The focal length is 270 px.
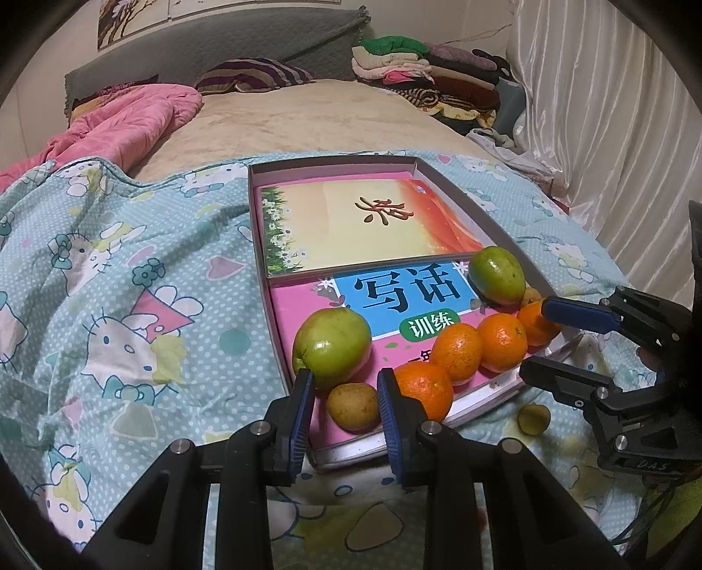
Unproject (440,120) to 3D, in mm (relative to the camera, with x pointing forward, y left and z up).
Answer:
(1192, -522, 1053)

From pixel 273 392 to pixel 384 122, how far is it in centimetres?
66.7

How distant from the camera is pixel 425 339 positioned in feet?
0.588

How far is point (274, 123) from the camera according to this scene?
0.482 m

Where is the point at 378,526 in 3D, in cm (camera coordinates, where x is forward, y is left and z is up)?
(10.1, -1.5, -11.0)

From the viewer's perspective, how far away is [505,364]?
0.148 metres

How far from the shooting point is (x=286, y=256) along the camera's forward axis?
0.200m

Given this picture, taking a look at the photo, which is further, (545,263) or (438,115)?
(438,115)

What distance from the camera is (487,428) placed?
0.134 m

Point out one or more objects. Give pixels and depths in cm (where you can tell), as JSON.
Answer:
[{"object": "pink duvet", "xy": [132, 127]}, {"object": "Hello Kitty quilt", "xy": [110, 285]}, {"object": "shallow box tray", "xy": [259, 228]}, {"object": "small brown fruit", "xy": [353, 406], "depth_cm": 12.6}]

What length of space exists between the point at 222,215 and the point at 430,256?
0.642 ft

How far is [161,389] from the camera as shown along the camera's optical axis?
0.138 meters

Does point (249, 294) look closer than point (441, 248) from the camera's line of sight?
Yes

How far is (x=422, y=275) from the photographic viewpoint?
0.710 feet

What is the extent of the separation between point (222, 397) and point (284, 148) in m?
0.396

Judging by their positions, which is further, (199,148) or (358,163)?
(199,148)

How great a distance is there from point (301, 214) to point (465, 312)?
16.7 cm

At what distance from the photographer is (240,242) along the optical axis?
0.722 ft
